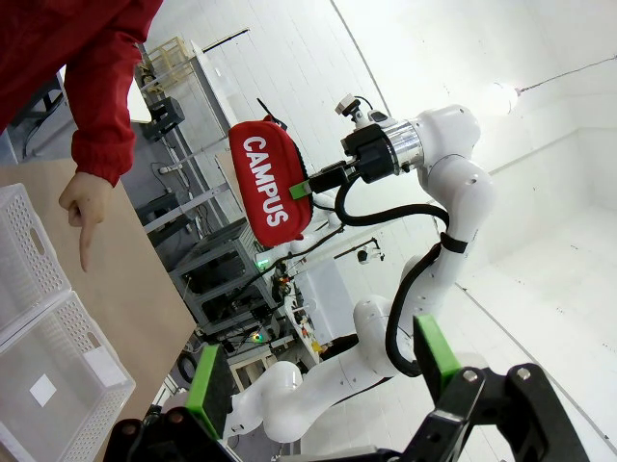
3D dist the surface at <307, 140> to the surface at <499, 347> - 3.18 m.
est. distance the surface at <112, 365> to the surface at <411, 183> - 4.07 m.
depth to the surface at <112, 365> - 0.57 m.
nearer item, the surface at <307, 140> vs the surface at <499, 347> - The surface at <499, 347>.
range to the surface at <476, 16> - 3.31 m.
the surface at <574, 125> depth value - 3.58 m.
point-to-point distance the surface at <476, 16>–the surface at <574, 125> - 2.00 m.
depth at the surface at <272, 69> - 3.85 m.
